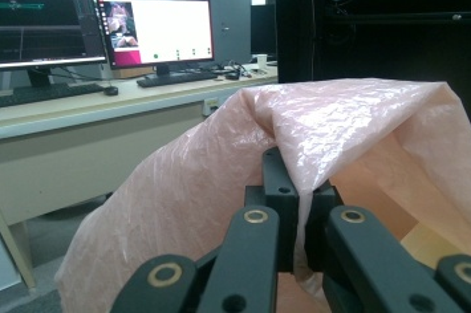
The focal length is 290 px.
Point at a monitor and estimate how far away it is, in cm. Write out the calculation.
Location: (157, 27)
Edges: (104, 34), (211, 37)
Apparent size = sqrt((211 - 104)^2 + (37 - 34)^2) = 107 px
True size ≈ 59.2 cm
Depth = focal length * true size / apparent size = 290 * 59.2 / 107 = 160.4 cm
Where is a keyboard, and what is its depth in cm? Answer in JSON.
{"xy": [25, 96], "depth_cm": 121.6}
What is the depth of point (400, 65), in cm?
123.7
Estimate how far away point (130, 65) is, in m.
1.53
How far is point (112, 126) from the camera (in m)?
1.23
